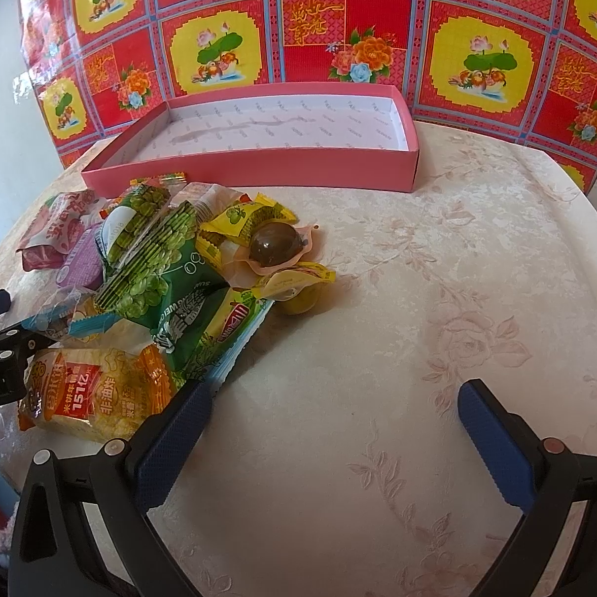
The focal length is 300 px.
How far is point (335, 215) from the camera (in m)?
0.180
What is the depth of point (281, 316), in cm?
13.6
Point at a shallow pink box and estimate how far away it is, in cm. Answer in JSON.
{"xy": [312, 135], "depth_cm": 24.6}
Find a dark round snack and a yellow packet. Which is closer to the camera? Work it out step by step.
Dark round snack: pixel (276, 241), depth ≈ 14.4 cm
Yellow packet: pixel (285, 284), depth ≈ 11.6 cm
Depths: 11.6 < 14.4
Answer: yellow packet
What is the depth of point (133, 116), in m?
0.296
